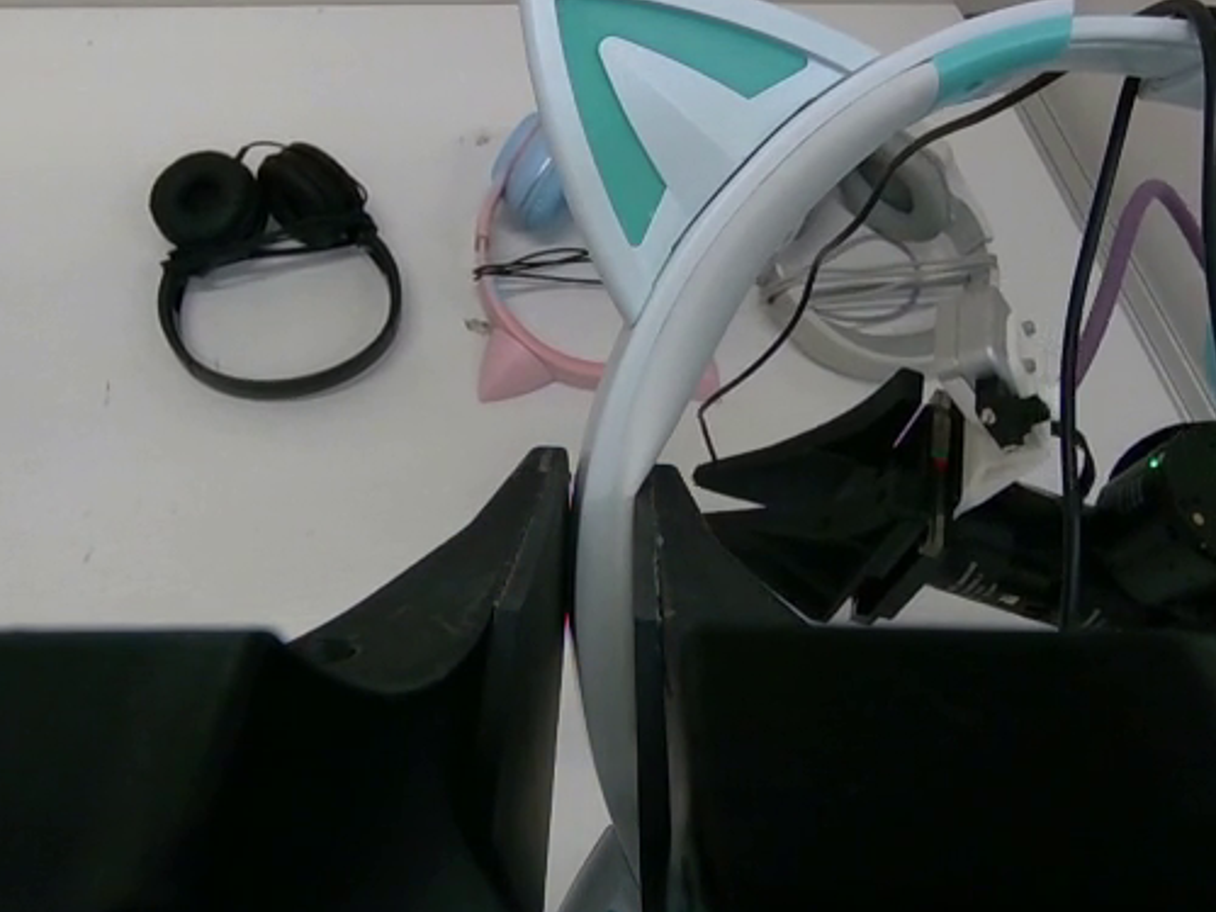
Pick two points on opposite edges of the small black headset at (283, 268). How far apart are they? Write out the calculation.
True size ~ 14.3 cm
Edge pixels: (160, 280), (393, 259)
Size in pixels = sqrt((393 - 160)**2 + (280 - 259)**2) = 234 px
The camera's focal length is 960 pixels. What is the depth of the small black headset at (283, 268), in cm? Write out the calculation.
Depth = focal length * true size / size in pixels = 960 * 14.3 / 234 = 58.7 cm
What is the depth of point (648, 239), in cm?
12.7
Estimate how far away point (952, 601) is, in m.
0.640
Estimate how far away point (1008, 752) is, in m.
0.031
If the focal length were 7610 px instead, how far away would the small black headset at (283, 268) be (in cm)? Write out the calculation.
Depth = focal length * true size / size in pixels = 7610 * 14.3 / 234 = 465.1 cm
